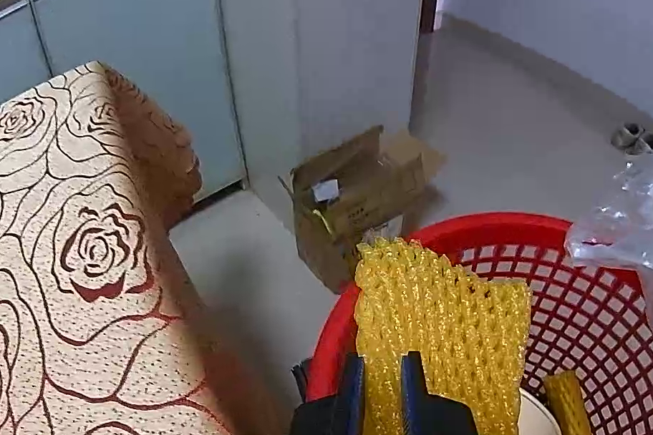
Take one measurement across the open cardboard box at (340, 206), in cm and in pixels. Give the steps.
Physical size: about 37.3 cm
Endpoints: (297, 251), (410, 134)
Apparent size = sqrt((410 - 297)^2 + (251 - 134)^2) = 163 px
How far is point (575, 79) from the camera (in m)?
1.661
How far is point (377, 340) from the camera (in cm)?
13.0
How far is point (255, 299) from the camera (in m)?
0.974
